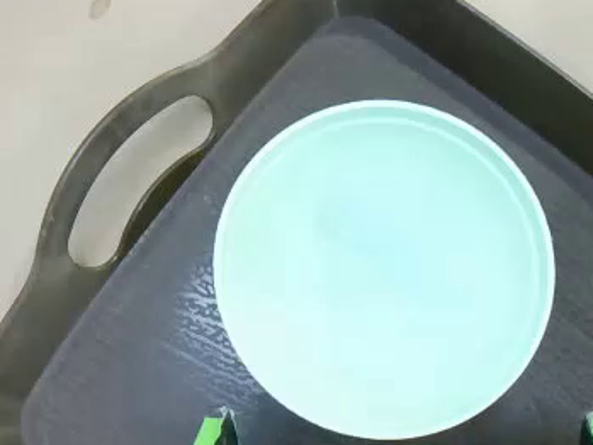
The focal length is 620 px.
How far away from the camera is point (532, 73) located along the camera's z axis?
247mm

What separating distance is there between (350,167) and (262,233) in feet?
0.120

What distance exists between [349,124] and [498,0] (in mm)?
137

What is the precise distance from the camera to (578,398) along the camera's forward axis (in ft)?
0.758

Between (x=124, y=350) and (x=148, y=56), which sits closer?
(x=124, y=350)

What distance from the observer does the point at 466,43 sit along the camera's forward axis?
0.845ft

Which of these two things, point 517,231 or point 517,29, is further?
point 517,29

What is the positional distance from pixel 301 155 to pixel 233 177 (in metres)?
0.062

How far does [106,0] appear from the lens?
0.942 ft

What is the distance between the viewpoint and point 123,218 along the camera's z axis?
10.14 inches

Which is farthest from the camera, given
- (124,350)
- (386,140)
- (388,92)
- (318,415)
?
(388,92)

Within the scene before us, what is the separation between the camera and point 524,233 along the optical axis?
0.638ft

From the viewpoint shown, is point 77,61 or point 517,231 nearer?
point 517,231

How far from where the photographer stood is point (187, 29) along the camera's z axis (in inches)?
11.05

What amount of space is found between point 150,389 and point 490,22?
0.208 meters

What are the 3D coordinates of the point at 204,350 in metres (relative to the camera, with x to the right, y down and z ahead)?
(-0.037, 0.050, 0.241)

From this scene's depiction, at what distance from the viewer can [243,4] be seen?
283mm

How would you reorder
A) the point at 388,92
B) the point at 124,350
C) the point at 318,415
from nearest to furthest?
the point at 318,415 < the point at 124,350 < the point at 388,92

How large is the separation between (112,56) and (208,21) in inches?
1.88

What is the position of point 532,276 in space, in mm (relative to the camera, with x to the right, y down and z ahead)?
(77, 17, 191)

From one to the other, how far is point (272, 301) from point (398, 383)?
4.7 centimetres

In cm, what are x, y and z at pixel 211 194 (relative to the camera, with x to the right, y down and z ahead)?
(-3.6, -1.2, 25.6)

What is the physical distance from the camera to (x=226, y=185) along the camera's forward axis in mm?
256
